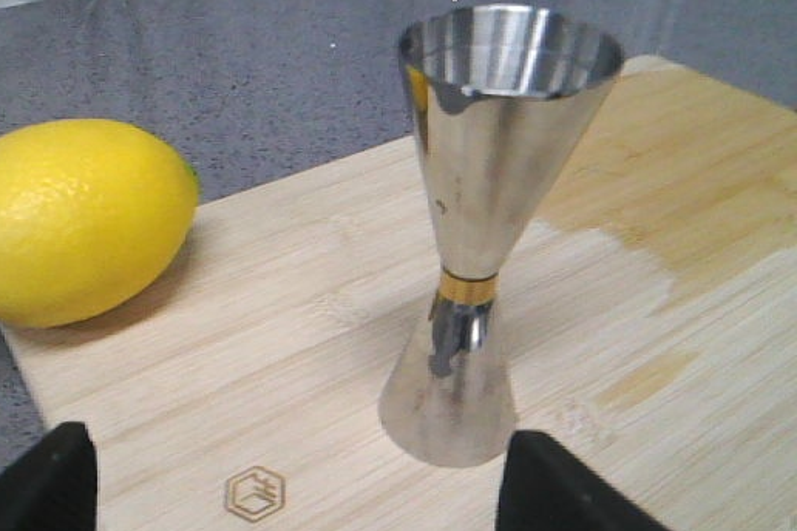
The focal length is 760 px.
Query: Along the image's horizontal, which way should someone push the jigger to move it toward the lemon, right or left?
Result: left
Query: If the lemon were turned to face toward the jigger, which way would it face in the image, right or left?
Result: right
Query: If objects were handed over in order from the top of the image to the bottom, which of the jigger or the lemon would be handed over first?
Result: the jigger
